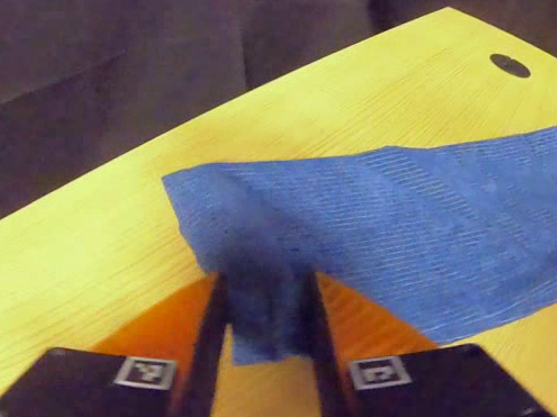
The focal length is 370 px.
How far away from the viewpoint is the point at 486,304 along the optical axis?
6.39 inches

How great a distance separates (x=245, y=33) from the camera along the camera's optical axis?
580 mm

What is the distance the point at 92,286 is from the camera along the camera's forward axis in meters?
0.171

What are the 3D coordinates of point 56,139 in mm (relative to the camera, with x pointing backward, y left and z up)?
(-545, 397, 126)

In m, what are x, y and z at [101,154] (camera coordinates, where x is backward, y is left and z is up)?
(-0.617, 0.336, 0.108)

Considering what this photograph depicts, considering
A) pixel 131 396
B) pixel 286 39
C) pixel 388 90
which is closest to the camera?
pixel 131 396

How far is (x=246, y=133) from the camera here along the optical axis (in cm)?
24.9

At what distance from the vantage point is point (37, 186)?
1.901 feet

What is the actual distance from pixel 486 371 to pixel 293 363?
9.6 cm

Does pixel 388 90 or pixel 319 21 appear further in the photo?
pixel 319 21

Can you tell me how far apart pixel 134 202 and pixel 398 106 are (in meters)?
0.225

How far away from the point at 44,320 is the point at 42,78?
49.7 cm

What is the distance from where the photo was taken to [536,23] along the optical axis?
1.144 ft

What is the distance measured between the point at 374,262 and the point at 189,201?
10.8cm

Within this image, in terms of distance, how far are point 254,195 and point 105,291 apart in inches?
4.08

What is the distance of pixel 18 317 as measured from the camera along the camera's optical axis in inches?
6.02

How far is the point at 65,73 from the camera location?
472 millimetres

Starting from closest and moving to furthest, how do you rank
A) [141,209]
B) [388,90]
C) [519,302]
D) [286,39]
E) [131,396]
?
[131,396], [519,302], [141,209], [388,90], [286,39]

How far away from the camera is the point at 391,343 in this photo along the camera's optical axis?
100mm

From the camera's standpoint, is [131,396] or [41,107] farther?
[41,107]

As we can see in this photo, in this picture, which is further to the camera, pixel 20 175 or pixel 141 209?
pixel 20 175

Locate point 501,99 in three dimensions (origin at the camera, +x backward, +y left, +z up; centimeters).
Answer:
(-30.3, -23.2, 11.7)

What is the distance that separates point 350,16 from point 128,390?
2.266 feet
